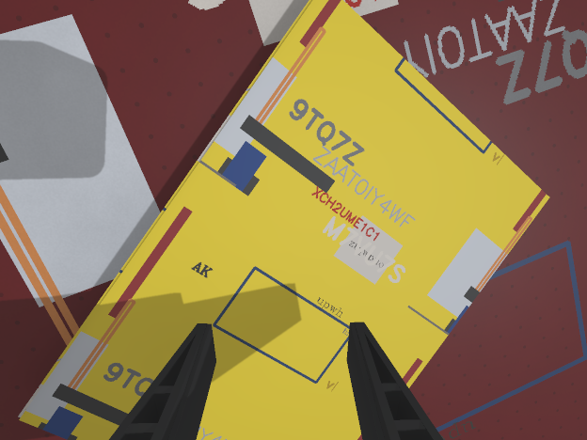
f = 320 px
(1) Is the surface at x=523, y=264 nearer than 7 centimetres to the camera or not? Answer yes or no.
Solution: no
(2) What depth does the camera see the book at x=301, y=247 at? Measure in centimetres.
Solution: About 11.9 centimetres.
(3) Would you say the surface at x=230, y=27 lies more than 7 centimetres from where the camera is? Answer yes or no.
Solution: yes
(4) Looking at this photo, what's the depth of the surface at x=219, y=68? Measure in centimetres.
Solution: 11.6 centimetres or so.
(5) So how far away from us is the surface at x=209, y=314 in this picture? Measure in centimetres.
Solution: Depth: 11.7 centimetres.
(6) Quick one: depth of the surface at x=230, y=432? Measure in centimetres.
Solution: Looks like 12.6 centimetres.
